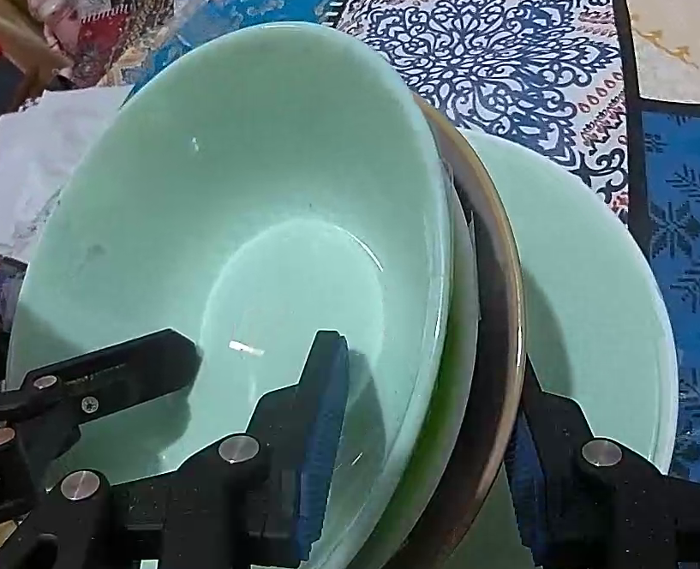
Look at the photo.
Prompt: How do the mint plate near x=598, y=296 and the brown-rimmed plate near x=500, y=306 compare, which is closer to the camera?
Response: The brown-rimmed plate

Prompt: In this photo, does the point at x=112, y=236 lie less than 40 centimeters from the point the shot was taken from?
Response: Yes

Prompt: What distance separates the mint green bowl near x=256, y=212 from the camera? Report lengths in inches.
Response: 6.3 inches

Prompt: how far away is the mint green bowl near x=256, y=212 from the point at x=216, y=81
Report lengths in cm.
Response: 4.1 centimeters

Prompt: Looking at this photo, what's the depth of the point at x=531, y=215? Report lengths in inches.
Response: 6.1 inches

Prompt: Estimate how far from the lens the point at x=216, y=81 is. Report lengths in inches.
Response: 5.5 inches

